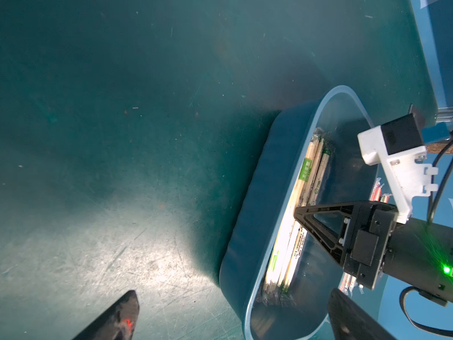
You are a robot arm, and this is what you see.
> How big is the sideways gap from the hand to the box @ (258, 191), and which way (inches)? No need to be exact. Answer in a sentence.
The arm's lateral step to align the jaws with the box @ (258, 191) is 1 inch to the right.
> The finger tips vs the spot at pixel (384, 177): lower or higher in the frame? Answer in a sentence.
The finger tips are lower in the frame.
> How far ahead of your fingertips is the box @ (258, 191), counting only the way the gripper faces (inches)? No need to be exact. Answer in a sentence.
The gripper's remaining advance to be level with the box @ (258, 191) is 4 inches.
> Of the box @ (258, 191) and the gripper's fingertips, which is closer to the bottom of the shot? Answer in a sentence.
The gripper's fingertips are nearer the bottom of the shot than the box @ (258, 191).
